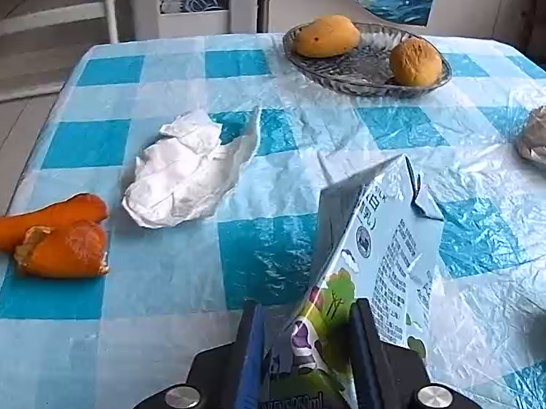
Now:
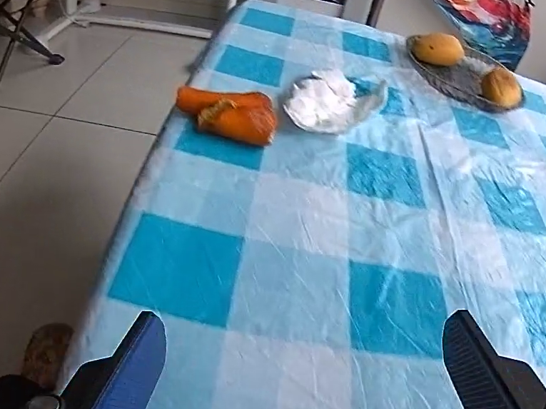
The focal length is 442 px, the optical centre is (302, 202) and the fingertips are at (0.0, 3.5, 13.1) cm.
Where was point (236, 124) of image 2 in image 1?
[55, 259]
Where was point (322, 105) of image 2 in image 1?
[176, 178]
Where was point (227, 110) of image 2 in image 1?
[40, 243]
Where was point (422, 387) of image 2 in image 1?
out of view
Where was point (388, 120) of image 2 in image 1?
[274, 163]
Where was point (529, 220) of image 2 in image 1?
[499, 247]
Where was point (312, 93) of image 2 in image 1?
[160, 165]
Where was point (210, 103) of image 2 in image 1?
[21, 236]
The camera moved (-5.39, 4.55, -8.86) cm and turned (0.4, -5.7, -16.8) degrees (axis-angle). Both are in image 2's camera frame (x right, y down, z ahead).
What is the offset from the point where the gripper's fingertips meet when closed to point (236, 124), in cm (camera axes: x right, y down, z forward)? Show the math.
Same point in image 1: (55, 259)
Lens distortion: too large to triangulate
Depth ≈ 27.4 cm
Right of the camera ≈ -4.2 cm
Down from the camera ≈ -5.0 cm
From the fingertips = (right, down, depth) − fingertips = (-4.2, -5.0, 27.4) − (0.0, 3.5, 13.1) = (-4.2, -8.5, 14.3) cm
Would closing now pinch that exact spot? no
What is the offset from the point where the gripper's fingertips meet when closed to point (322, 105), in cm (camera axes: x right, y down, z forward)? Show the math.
Same point in image 1: (176, 178)
Lens distortion: small
Corrected for the turn = (176, 178) rotated by (-0.4, 5.7, 16.8) degrees = (233, 153)
Shift in x = 233 − 322 = -89 px
Pixels from centre = 233 − 302 = -69 px
Depth = (focal length × move right − pixels from centre × move ahead) / shift = (442 × (-5.39) − (-69) × (-8.86)) / (-89) = (-2382.38 − 611.34) / (-89) = -2993.72 / (-89) = 33.6 cm
Right of the camera = (x − centre x) × depth / focal length = (322 − 302) × 33.6 / 442 = 1.5 cm
Down from the camera = (y − centre y) × depth / focal length = (105 − 202) × 33.6 / 442 = -7.4 cm
From the fingertips = (right, down, depth) − fingertips = (1.5, -7.4, 33.6) − (0.0, 3.5, 13.1) = (1.5, -10.9, 20.5) cm
Would closing now pinch that exact spot? no
